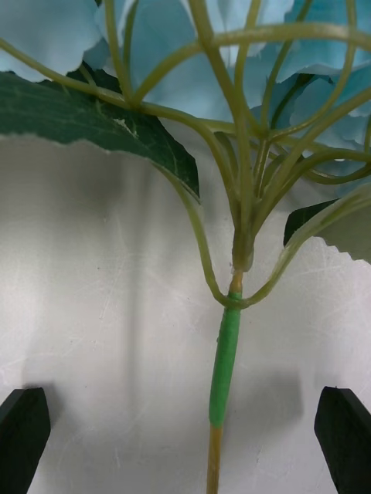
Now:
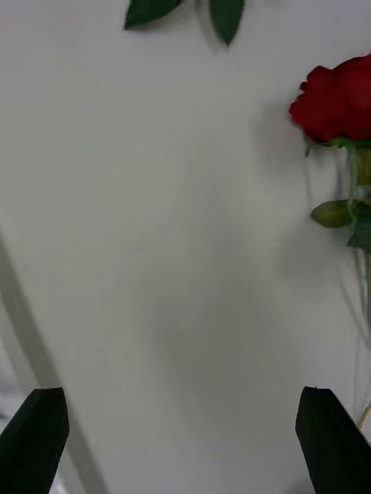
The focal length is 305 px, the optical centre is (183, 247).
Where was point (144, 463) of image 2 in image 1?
out of view
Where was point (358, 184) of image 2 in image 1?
out of view
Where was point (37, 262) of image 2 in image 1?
out of view
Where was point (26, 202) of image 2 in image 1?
out of view
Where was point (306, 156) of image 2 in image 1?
out of view
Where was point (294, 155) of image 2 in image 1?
out of view
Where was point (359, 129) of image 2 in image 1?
out of view
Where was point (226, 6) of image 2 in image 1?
out of view
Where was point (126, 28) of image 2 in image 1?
out of view
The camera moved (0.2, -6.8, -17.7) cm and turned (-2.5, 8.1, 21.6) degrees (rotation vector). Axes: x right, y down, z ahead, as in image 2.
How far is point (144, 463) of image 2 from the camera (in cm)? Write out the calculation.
Same point in image 1: out of view, so can't triangulate
Depth ≈ 28.5 cm
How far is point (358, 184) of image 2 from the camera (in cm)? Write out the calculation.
Same point in image 1: out of view, so can't triangulate
Depth ≈ 32.2 cm
